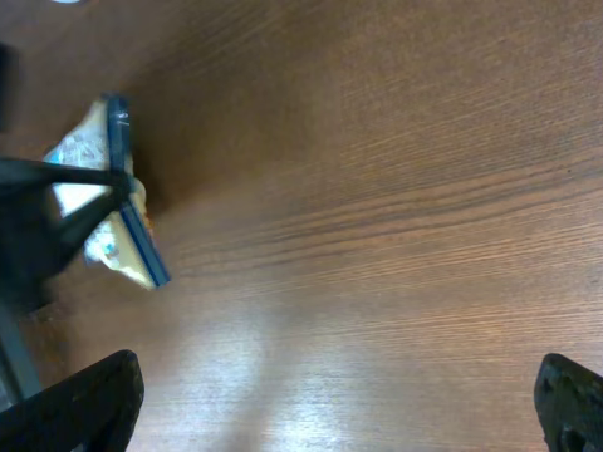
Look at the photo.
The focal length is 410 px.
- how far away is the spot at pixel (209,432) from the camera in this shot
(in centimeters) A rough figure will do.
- ~46 centimetres
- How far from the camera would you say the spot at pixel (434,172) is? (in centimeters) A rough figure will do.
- ~27 centimetres
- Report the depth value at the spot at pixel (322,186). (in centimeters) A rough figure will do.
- ~32 centimetres
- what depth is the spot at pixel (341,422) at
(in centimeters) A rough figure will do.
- ~36 centimetres
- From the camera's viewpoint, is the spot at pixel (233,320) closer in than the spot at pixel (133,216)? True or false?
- false
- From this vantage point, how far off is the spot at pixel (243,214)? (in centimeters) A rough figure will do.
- ~36 centimetres
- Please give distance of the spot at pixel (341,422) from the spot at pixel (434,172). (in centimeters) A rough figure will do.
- ~24 centimetres
